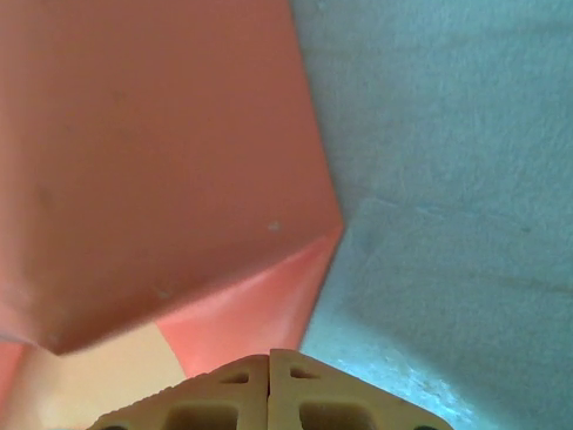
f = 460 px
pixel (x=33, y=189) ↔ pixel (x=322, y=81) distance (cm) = 6.2
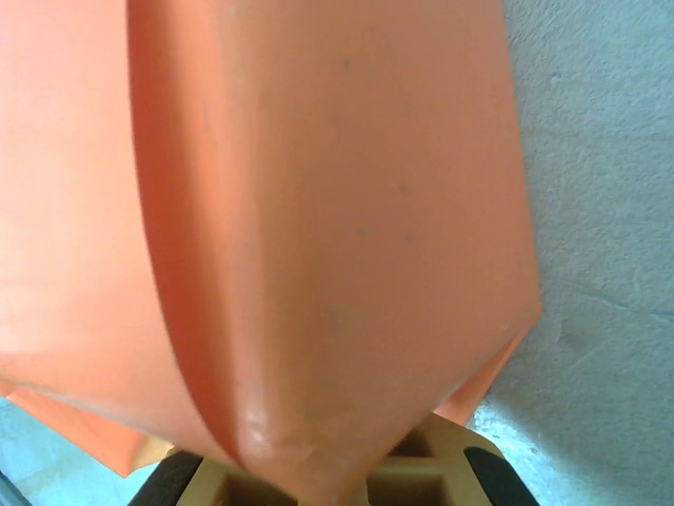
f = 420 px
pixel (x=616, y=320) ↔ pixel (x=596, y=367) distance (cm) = 1.0
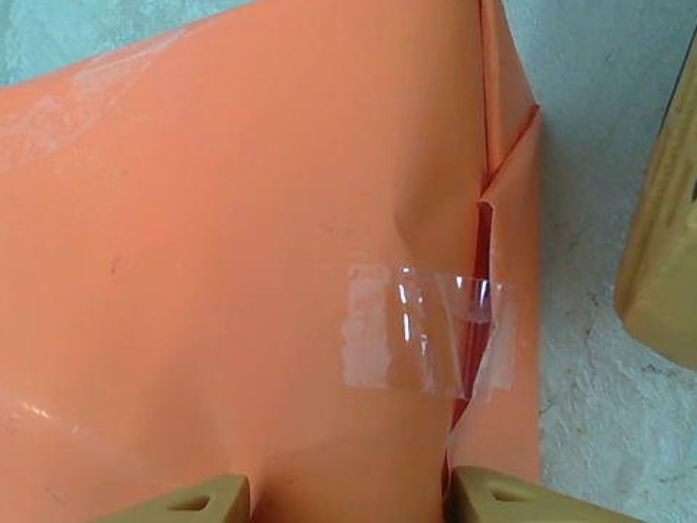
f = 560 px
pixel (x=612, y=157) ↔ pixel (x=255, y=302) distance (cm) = 10.2
